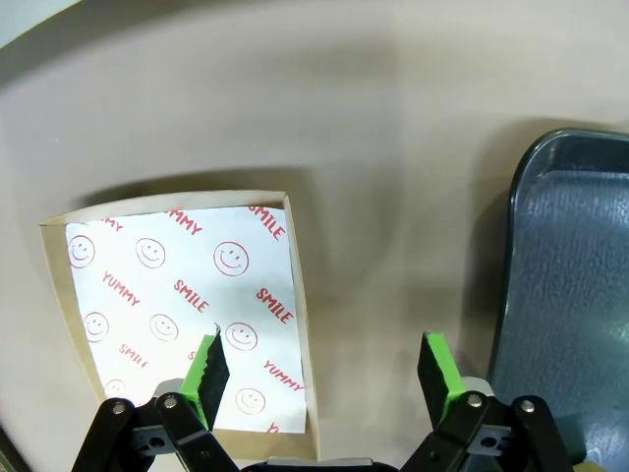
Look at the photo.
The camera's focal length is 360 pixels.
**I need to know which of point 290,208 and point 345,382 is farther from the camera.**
point 345,382

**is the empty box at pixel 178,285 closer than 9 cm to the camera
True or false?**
False.

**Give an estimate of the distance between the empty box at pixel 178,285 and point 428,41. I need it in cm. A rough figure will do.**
16

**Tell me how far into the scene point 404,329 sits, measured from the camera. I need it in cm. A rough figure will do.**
17

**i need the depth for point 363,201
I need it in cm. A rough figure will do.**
15

